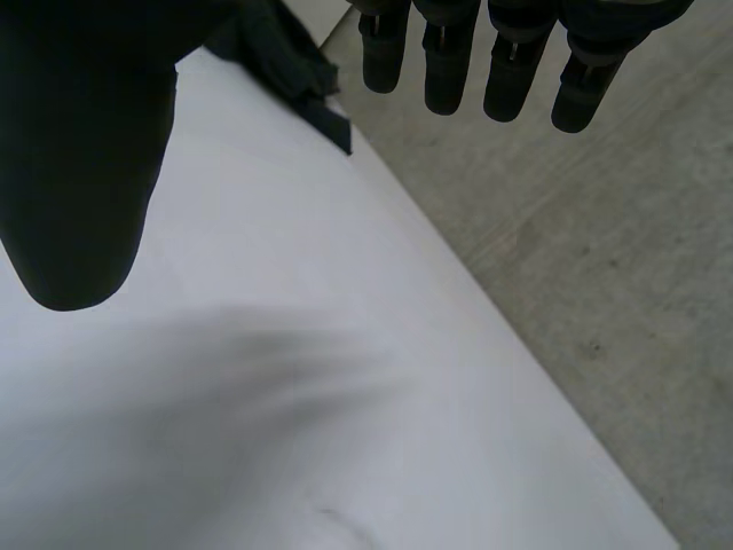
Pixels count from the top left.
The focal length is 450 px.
Checking the surface at (655,281) against the surface at (510,407), the one with less depth is the surface at (510,407).
Comparing the surface at (37,411) and the surface at (274,101), the smaller distance from the camera belongs to the surface at (37,411).
The surface at (393,197) appears at a camera distance of 719 millimeters.
From where the picture was taken, the surface at (669,345) is about 570 millimeters away.
From the viewpoint of this photo, the surface at (188,469) is 180 millimeters away.
